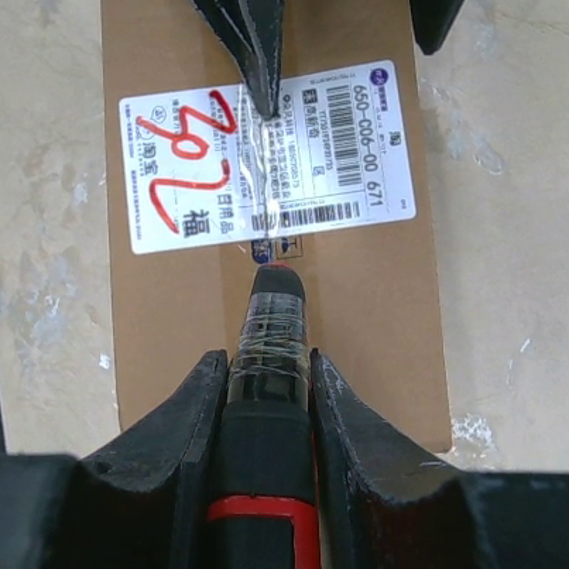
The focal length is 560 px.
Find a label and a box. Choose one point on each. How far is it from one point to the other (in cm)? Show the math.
Label: pixel (333, 161), depth ≈ 25.2 cm
Box: pixel (180, 302), depth ≈ 25.0 cm
Gap across the image ≈ 9.4 cm
Depth gap = 25.2 - 25.0 = 0.2 cm
Total distance = √(gap across the image² + depth gap²) = √(9.4² + 0.2²) = 9.4 cm
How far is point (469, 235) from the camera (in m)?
0.336
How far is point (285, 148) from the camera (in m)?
0.254
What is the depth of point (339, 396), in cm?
11.0
